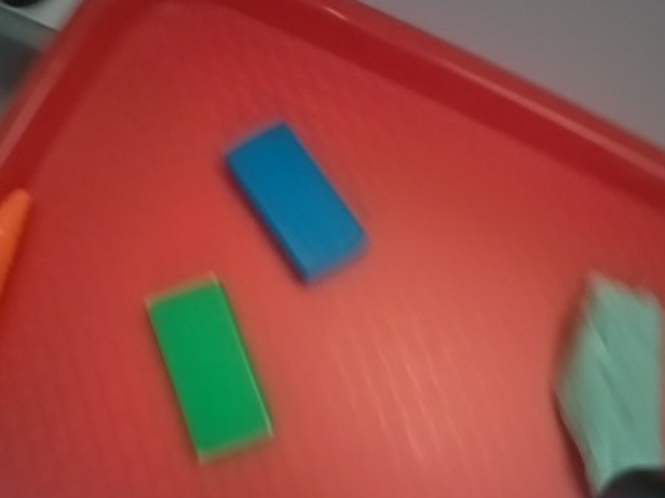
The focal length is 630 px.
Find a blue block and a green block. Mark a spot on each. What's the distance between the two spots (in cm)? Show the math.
Blue block: pixel (318, 233), depth ≈ 24.6 cm
Green block: pixel (203, 348), depth ≈ 23.5 cm
Difference in the image plane ≈ 6.1 cm
Depth difference = 24.6 − 23.5 = 1.1 cm
Straight-line distance = √(difference in the image plane² + depth difference²) = √(6.1² + 1.1²) = 6.2 cm
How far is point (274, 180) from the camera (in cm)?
24.8
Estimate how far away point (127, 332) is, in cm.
24.4
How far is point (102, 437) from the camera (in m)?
0.237
